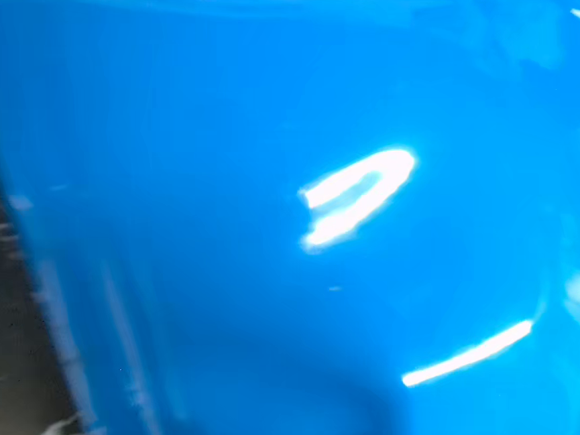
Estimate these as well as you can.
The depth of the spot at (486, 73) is 112 mm.
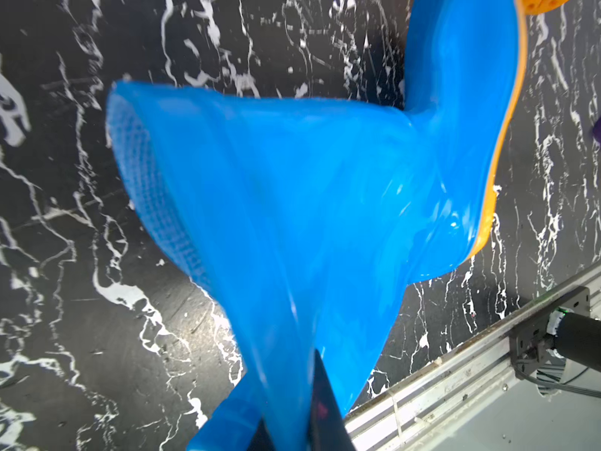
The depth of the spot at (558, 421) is 418 mm.
